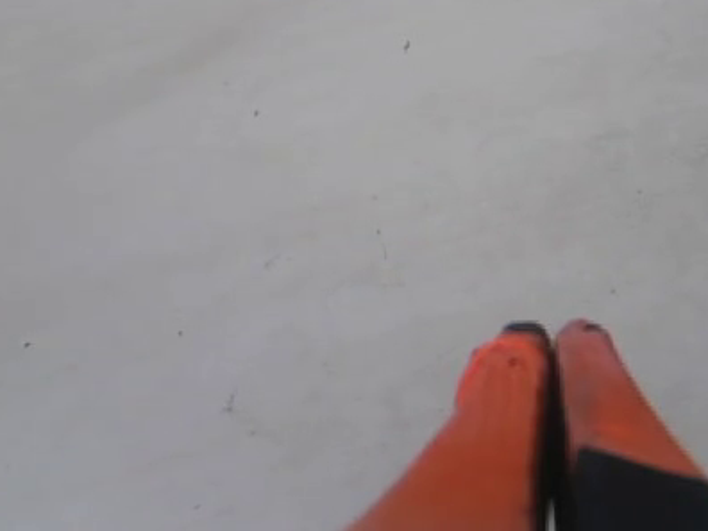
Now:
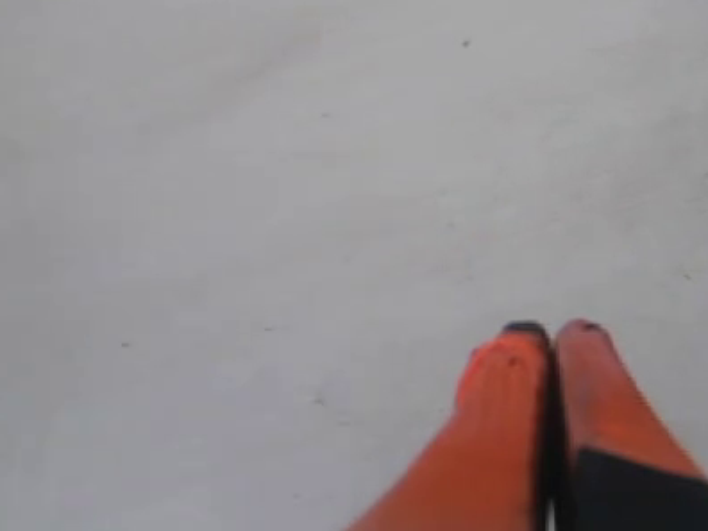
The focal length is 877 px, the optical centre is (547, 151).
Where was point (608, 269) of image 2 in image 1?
[538, 280]
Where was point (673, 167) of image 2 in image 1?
[607, 181]
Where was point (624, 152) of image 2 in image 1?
[560, 165]
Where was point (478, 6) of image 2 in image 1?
[423, 10]
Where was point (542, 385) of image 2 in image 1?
on the gripper
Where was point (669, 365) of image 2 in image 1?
hidden
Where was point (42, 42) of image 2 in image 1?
out of view
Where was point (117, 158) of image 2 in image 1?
[44, 147]
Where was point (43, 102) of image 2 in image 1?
out of view
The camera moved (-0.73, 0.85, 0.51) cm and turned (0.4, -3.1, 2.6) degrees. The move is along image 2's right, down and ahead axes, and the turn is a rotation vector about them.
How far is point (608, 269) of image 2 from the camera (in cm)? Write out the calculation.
Same point in image 1: (538, 280)
Lens distortion: small
Corrected for the turn = (538, 280) rotated by (-0.4, 3.1, -2.6) degrees = (591, 286)
Parallax in x = 591 - 608 = -17 px
Pixels from centre = 591 - 547 = 44 px
Depth = (focal length × move right - pixels from centre × move ahead) / parallax = (877 × (-0.73) - 44 × 0.51) / (-17) = (-640.21 - 22.44) / (-17) = -662.65 / (-17) = 39.0 cm
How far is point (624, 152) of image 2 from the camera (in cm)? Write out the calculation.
Same point in image 1: (560, 165)
Lens distortion: small
Corrected for the turn = (560, 165) rotated by (-0.4, 3.1, -2.6) degrees = (608, 169)
Parallax in y = 169 - 152 = 17 px
Pixels from centre = 169 - 151 = 18 px
Depth = (focal length × move down - pixels from centre × move ahead) / parallax = (877 × 0.85 - 18 × 0.51) / 17 = (745.45 - 9.18) / 17 = 736.27 / 17 = 43.3 cm
